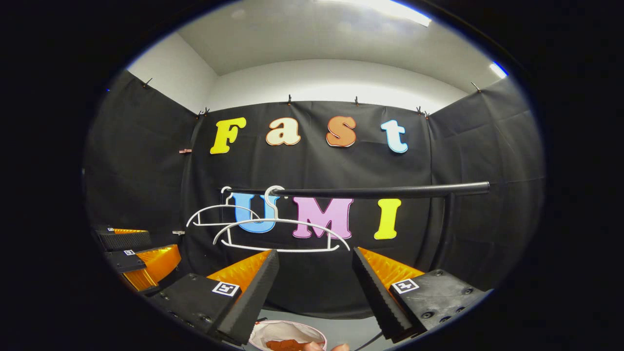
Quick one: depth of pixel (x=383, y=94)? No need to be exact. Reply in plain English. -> Depth: 115cm.
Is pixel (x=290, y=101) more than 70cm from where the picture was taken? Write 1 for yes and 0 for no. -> 1
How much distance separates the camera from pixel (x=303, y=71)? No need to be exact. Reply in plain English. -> Depth: 123cm.
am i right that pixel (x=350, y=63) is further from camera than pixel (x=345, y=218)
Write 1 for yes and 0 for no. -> 1
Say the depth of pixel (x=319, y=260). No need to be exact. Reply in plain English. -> Estimated at 87cm.
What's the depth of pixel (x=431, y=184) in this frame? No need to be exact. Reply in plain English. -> Roughly 92cm from the viewpoint.
